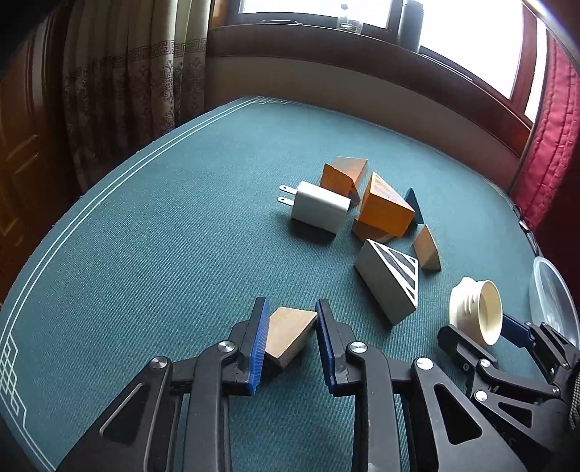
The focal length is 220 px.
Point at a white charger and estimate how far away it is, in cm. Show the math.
Location: (319, 211)
Opposite edges: (305, 223), (318, 186)
Apparent span = √((318 - 305)² + (223 - 186)²) = 39 px
Physical span ≈ 3.2 cm
Distance = focal length × physical span / apparent span = 220 × 3.2 / 39 = 18.1 cm
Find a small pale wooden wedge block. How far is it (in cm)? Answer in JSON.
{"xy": [290, 336], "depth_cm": 10.6}
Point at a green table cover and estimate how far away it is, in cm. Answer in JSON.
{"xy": [163, 236], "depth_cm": 15.9}
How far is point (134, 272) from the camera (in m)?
0.133
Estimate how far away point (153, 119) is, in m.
0.530
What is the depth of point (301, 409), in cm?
9.7
